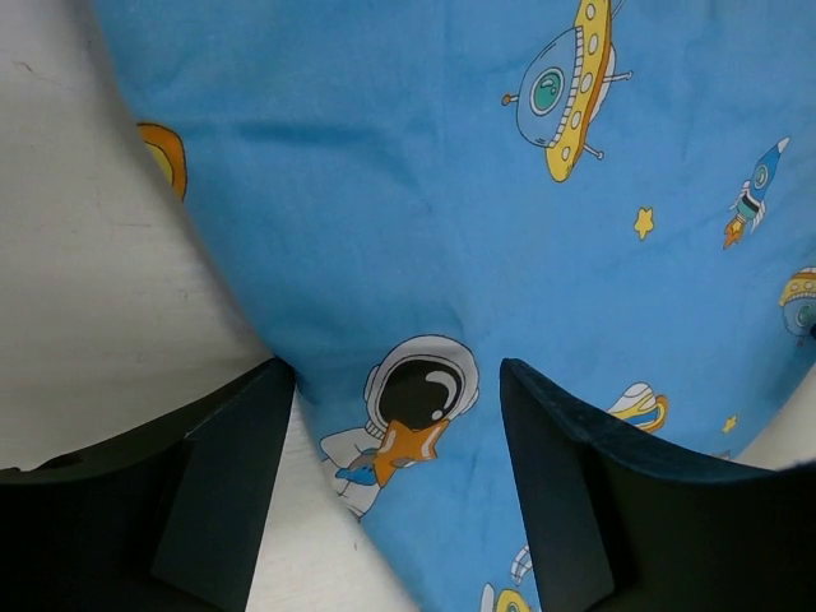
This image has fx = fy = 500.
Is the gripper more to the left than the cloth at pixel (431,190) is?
yep
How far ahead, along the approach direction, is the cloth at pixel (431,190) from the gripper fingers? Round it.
4 cm from the fingertips.
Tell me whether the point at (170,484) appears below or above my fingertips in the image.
The point at (170,484) appears below the fingertips in the image.
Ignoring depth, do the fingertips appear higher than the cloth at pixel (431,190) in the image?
Nope.
